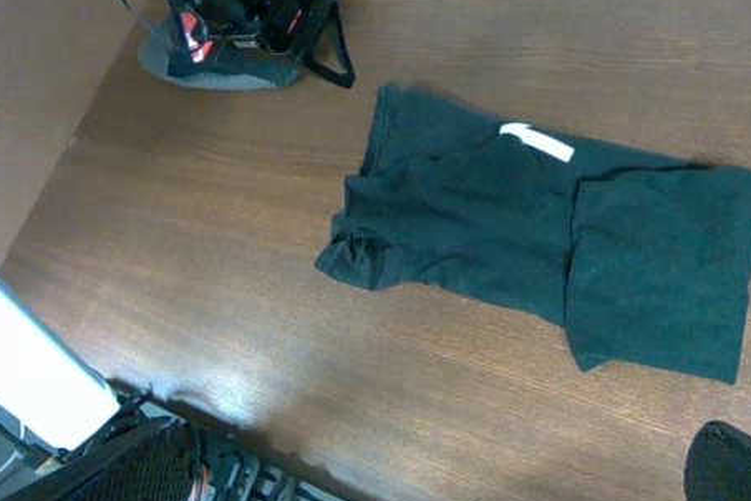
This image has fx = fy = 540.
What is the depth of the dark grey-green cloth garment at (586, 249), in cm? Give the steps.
Real size ≈ 37.5 cm
Opposite edges: (347, 193), (747, 288)
Size in the image = √((747 − 347)² + (288 − 193)²) = 411 px
Depth = focal length × real size / size in the image = 540 × 37.5 / 411 = 49.3 cm
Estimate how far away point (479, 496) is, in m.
0.462
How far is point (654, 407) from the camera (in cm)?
43.7
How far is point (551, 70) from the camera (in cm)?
59.5
